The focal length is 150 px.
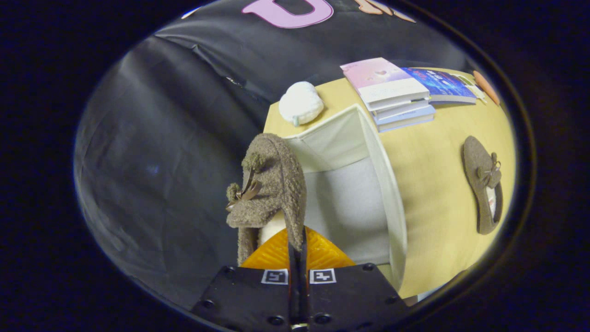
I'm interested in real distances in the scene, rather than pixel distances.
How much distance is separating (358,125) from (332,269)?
20.6cm

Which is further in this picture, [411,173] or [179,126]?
[179,126]

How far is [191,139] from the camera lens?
0.42 metres

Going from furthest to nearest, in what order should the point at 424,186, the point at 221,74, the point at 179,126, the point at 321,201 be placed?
the point at 221,74 > the point at 179,126 > the point at 321,201 > the point at 424,186

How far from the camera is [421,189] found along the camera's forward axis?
223 mm

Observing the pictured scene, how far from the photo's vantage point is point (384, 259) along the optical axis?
205 mm

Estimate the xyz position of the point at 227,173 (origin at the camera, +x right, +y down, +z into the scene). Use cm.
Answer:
(-27.5, 0.6, 52.6)

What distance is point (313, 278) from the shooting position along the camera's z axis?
6.0 cm

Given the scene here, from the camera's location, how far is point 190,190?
1.314 feet

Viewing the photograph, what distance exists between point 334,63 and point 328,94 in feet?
0.81

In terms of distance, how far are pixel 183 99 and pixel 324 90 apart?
0.54 metres

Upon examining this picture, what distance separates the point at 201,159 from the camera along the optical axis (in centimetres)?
44.6

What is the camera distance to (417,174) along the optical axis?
23.6cm

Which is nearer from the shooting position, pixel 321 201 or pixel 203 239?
pixel 321 201

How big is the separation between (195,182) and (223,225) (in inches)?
7.92

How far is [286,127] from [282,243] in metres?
0.46

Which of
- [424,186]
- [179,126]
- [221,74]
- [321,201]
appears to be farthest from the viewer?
[221,74]

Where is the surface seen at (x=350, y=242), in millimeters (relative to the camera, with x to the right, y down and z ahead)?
(100, 160, 257)

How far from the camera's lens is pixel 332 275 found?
0.06m

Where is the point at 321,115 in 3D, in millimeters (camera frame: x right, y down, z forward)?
(69, -199, 433)

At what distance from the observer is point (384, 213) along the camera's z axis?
246 millimetres

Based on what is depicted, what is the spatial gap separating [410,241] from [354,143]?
0.24 metres

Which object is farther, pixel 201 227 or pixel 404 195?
pixel 201 227
